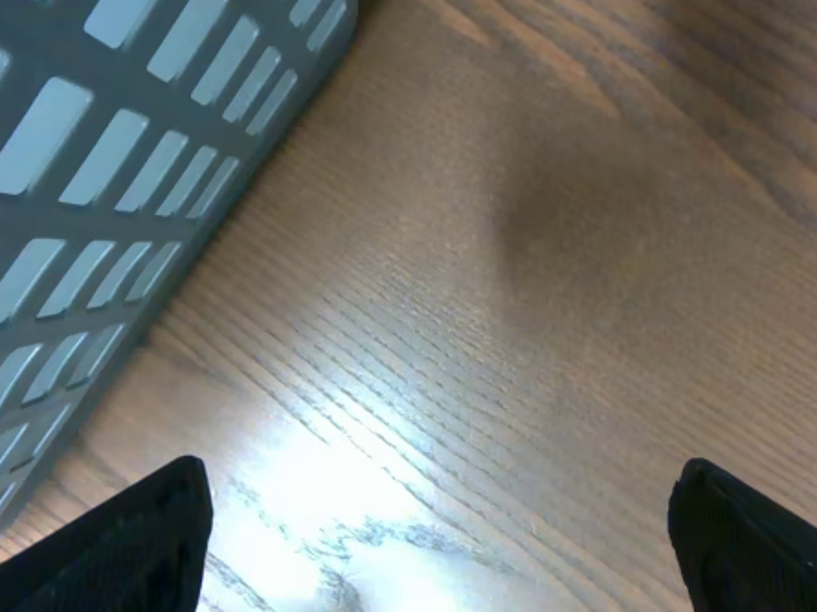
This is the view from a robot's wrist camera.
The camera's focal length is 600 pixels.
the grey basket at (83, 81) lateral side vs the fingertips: left
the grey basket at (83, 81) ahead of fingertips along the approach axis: 2.1 inches
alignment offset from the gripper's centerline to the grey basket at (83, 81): left by 2.8 inches and up by 2.2 inches
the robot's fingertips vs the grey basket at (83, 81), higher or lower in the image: lower
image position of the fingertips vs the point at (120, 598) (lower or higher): higher
